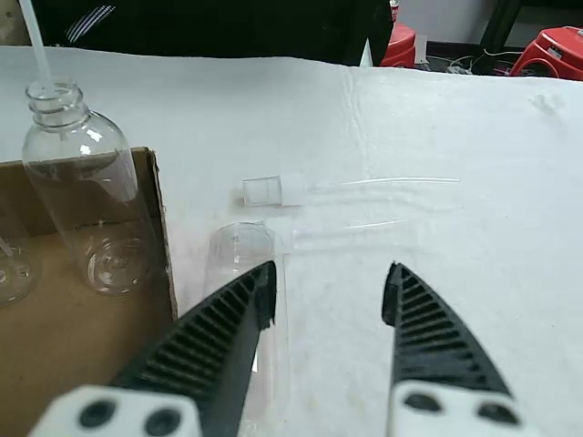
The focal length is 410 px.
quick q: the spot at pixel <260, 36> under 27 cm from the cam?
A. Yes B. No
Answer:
B.
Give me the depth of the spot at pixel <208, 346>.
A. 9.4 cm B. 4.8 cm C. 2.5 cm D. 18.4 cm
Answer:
A.
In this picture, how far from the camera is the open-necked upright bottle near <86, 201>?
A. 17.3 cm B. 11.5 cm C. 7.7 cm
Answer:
A.
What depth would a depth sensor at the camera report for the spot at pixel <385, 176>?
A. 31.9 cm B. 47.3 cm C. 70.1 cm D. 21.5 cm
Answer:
A.
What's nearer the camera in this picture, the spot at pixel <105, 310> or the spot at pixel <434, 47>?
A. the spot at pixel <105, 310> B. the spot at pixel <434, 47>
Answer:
A.
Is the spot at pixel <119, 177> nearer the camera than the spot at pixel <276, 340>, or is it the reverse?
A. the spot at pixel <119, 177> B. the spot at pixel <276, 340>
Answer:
A.
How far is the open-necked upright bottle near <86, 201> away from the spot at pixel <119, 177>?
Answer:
1.6 cm
